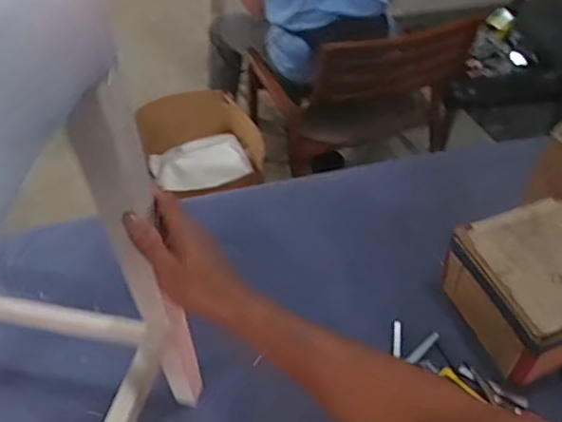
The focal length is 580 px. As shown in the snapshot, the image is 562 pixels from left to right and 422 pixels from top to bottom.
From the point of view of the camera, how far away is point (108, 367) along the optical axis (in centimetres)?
85.4

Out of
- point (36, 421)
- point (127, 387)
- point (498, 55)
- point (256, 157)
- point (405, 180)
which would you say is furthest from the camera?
point (498, 55)

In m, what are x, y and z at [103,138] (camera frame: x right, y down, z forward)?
(-0.144, -0.059, 0.478)

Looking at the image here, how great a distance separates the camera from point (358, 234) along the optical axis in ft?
3.86

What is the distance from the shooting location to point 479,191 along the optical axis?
1.09 metres

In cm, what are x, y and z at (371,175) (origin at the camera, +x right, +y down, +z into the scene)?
(17.9, -7.0, 112.6)

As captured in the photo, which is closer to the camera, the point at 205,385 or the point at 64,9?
the point at 64,9

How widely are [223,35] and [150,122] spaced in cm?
37.9

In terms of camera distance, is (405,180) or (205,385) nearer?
(205,385)

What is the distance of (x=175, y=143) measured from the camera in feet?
6.27

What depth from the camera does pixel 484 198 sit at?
1102 millimetres

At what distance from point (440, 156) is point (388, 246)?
211 mm

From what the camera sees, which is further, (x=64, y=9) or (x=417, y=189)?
(x=417, y=189)

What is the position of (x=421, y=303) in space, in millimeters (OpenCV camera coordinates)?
(296, 196, 1201)

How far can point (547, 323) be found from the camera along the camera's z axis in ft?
2.48

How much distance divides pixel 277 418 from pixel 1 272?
47.3 centimetres

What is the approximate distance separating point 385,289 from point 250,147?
680 millimetres

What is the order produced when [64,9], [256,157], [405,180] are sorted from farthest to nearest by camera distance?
[256,157] > [405,180] > [64,9]

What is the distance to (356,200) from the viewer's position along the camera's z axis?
3.768 ft

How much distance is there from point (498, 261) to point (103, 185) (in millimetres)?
562

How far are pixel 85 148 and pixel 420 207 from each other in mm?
777

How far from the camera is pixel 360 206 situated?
3.778 ft

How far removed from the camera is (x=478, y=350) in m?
0.89
